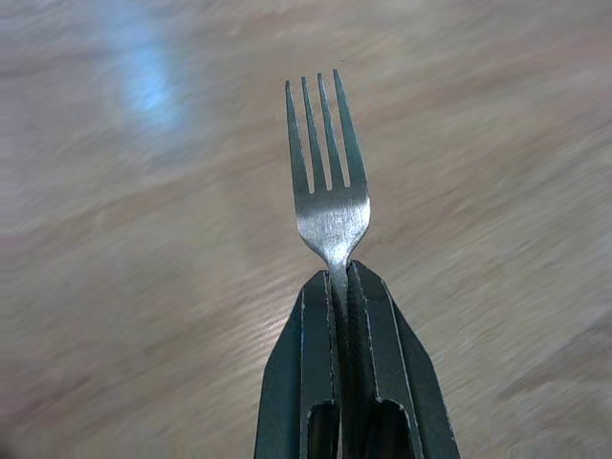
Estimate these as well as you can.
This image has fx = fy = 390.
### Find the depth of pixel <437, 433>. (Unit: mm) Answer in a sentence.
Pixel <437, 433> lies at roughly 65 mm from the camera.

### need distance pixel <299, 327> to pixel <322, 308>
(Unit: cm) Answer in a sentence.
The Euclidean distance from pixel <299, 327> to pixel <322, 308> measures 0.7 cm.

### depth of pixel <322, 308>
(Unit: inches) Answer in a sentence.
Measured from the camera, pixel <322, 308> is 3.4 in away.

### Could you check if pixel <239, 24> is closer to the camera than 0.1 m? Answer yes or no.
no

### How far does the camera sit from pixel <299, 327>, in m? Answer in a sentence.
The depth of pixel <299, 327> is 0.083 m.

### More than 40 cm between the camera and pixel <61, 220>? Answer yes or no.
no

